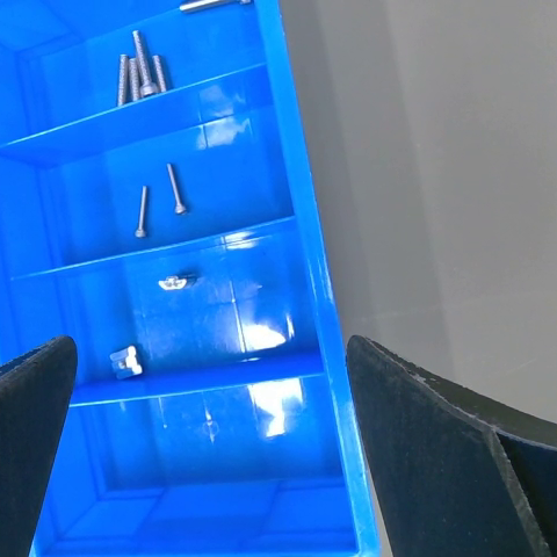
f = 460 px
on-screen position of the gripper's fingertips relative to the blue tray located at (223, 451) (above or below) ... above
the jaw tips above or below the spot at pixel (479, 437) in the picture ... above
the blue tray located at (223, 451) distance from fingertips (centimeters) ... 18.9
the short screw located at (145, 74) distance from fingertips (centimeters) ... 22.9
